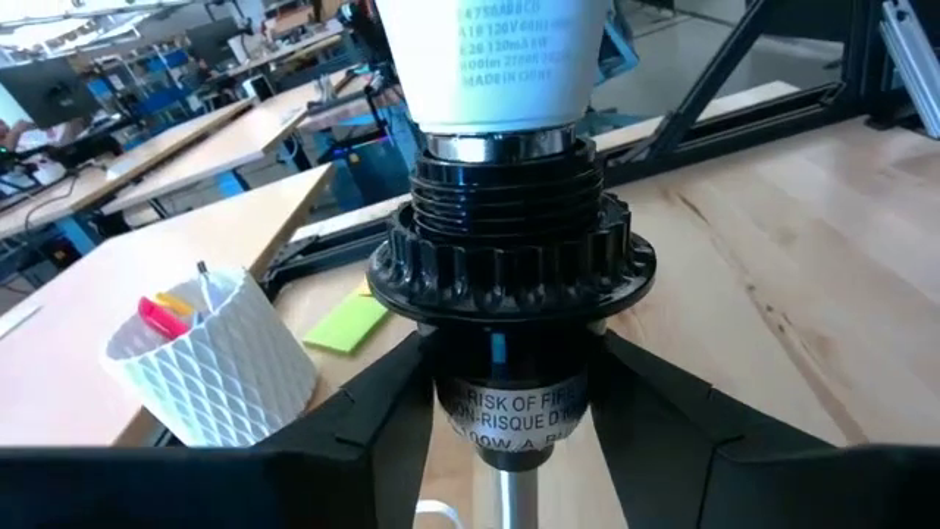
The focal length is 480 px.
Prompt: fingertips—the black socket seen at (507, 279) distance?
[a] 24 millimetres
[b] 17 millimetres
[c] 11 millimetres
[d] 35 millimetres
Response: [d] 35 millimetres

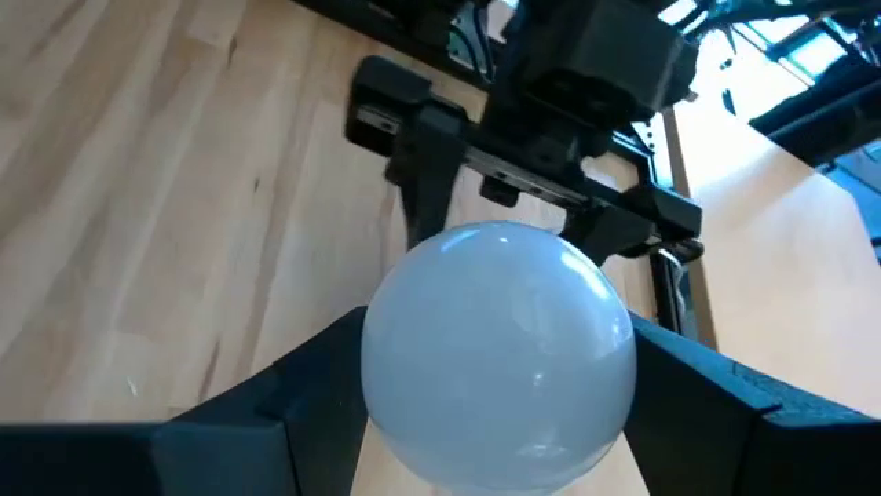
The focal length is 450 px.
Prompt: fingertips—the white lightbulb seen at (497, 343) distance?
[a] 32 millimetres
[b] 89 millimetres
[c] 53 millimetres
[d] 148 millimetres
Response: [a] 32 millimetres

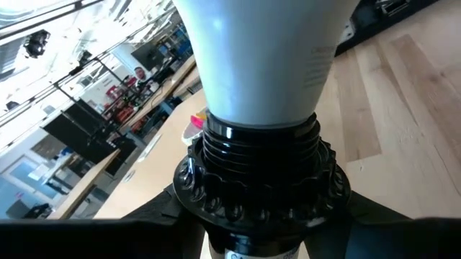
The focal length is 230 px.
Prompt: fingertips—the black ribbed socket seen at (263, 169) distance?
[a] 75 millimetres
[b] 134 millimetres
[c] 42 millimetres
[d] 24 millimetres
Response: [c] 42 millimetres

